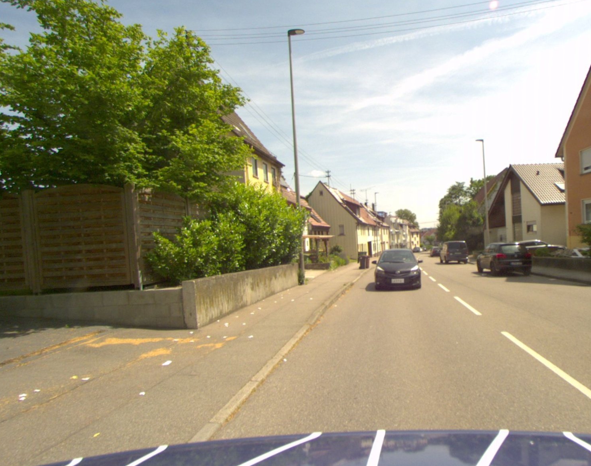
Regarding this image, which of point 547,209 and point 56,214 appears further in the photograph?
point 547,209

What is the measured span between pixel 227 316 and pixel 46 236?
3538mm

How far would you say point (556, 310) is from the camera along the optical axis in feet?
24.2

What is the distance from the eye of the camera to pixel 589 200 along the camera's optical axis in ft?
55.4

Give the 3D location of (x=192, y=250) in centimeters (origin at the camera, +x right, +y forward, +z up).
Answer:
(-198, 824, -37)

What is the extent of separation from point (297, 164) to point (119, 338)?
944 centimetres

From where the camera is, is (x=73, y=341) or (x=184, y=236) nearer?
(x=73, y=341)

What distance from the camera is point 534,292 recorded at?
10318 mm

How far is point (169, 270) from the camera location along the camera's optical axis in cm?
819

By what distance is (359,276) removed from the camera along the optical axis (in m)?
19.4

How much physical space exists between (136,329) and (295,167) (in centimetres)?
907

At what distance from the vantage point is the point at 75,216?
7.90 meters

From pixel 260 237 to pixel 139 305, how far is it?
12.5ft

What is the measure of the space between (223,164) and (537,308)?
9.03 meters

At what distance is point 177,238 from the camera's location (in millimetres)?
9077

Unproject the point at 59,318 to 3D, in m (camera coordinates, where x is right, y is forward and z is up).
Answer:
(-4.14, 7.87, -1.60)

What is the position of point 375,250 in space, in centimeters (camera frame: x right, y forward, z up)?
(1252, 5418, -267)

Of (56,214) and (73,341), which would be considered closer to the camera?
(73,341)

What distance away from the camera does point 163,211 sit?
8682 mm

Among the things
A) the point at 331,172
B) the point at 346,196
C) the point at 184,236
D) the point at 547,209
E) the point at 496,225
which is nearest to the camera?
the point at 184,236

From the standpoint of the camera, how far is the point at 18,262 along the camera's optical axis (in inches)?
324

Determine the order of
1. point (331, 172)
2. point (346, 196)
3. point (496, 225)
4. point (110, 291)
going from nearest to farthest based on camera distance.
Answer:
point (110, 291)
point (496, 225)
point (331, 172)
point (346, 196)

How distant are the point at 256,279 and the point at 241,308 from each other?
49.9 inches
